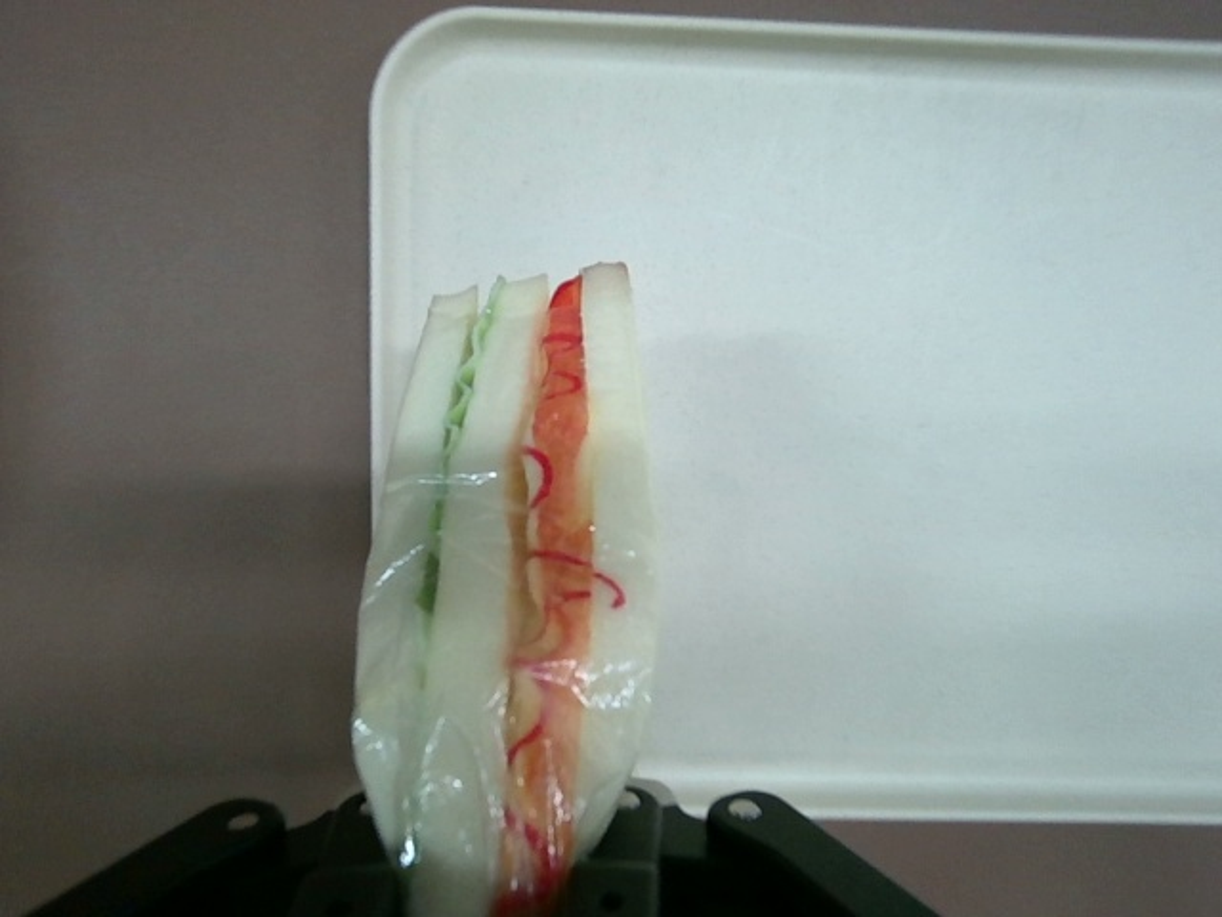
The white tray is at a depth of 259 mm.
